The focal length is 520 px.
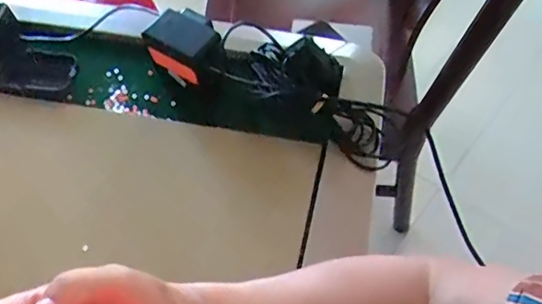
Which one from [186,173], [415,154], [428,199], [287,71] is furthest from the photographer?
[428,199]

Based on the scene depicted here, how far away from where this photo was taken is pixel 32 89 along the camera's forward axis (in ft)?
1.933

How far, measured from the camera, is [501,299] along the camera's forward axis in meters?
0.364

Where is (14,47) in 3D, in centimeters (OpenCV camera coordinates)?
(-30.0, -12.2, 60.6)

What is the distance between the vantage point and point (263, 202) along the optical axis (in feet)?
1.942

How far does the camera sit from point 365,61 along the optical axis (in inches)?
23.83

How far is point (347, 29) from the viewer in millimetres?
1075

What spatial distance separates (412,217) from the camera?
50.56 inches

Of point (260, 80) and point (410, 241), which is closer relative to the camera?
point (260, 80)

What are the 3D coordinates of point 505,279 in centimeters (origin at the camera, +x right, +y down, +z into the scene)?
(16.8, 9.2, 37.2)

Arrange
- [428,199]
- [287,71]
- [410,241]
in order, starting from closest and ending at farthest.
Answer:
[287,71] → [428,199] → [410,241]

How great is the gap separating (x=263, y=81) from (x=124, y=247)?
232 millimetres

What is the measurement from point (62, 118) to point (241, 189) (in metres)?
0.209

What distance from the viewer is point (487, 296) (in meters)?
0.374

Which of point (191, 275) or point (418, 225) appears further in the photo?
point (418, 225)

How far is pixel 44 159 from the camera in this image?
0.543 meters

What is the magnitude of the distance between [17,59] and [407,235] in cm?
104.9

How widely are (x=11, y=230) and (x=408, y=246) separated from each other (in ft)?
3.648

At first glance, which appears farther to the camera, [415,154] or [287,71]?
[415,154]

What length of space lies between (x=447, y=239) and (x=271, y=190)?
919 mm

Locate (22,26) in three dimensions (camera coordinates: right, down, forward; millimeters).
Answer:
(-298, -151, 623)

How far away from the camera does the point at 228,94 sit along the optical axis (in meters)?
0.550

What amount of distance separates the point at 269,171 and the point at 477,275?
24.5 centimetres
